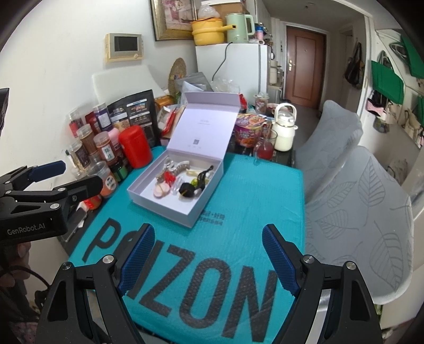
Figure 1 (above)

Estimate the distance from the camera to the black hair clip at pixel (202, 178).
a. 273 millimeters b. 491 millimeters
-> b.
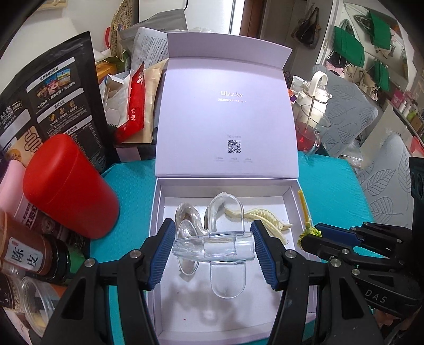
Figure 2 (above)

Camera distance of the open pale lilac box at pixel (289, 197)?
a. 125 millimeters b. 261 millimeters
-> b.
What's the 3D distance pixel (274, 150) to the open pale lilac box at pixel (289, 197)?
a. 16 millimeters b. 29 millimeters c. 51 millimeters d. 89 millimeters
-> d.
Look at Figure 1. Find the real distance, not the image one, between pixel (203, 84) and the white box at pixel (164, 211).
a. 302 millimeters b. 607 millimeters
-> b.
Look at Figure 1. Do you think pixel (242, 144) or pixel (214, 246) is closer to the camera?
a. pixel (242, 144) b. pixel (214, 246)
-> b.
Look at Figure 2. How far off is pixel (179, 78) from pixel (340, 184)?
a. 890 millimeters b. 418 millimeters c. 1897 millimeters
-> b.
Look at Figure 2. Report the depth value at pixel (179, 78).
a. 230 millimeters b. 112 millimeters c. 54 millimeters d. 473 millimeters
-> a.
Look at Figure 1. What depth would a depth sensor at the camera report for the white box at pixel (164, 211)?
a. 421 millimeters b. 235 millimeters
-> a.
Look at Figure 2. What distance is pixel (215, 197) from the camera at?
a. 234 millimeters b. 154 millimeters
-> a.
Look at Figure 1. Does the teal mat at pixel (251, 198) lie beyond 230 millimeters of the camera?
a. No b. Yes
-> b.
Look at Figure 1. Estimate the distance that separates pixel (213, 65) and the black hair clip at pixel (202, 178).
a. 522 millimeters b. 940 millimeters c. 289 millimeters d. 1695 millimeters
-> b.
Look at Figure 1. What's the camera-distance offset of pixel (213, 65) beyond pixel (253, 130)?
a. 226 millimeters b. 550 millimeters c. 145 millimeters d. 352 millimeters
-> d.
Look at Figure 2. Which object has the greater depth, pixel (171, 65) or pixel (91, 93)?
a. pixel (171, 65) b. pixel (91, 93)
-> a.
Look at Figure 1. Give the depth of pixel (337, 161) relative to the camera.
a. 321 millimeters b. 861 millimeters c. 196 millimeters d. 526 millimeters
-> d.
